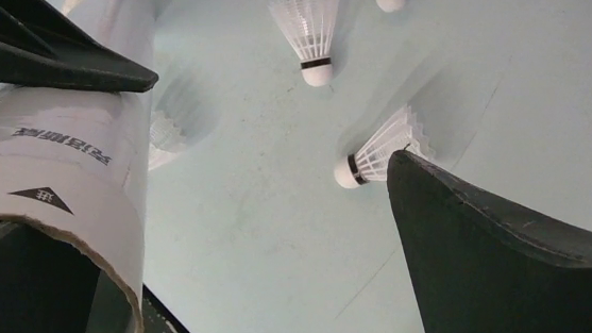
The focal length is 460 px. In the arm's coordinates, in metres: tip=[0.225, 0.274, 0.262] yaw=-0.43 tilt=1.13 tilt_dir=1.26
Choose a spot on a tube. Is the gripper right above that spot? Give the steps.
Tube: pixel (64, 157)
Going straight down, the gripper lands at: (329, 193)
Gap right in the picture ~ -0.035 m
Gap up in the picture ~ -0.004 m
Picture right, in the arm's axes = (cos(yaw), sin(yaw)) = (cos(-0.43), sin(-0.43)) = (0.909, -0.417)
Picture up, in the arm's axes = (-sin(yaw), cos(yaw)) = (0.417, 0.909)
Move = gap right * picture right + gap up * picture up = -0.035 * (0.909, -0.417) + (-0.004) * (0.417, 0.909) = (-0.033, 0.011) m
New position = tip + move = (0.225, 0.274) + (-0.033, 0.011) = (0.192, 0.285) m
Length of the move = sqrt((-0.033)**2 + 0.011**2) = 0.035 m
Lined up (within 0.02 m)? 0.035 >= 0.02, so no
